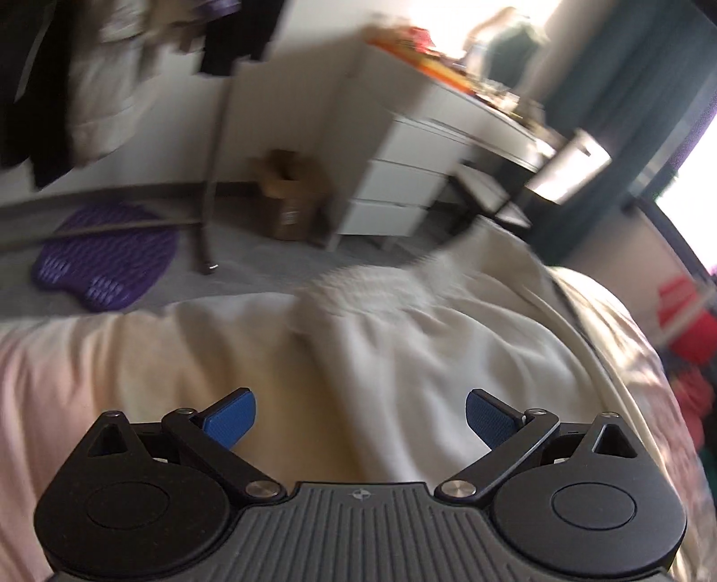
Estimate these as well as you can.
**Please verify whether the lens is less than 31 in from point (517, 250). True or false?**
true

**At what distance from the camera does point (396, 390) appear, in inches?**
9.1 in

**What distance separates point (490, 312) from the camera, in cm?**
35.3 cm

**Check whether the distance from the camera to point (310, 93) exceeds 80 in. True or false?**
false

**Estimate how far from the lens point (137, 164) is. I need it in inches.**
39.9 in

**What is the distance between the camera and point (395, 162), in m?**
1.083 m

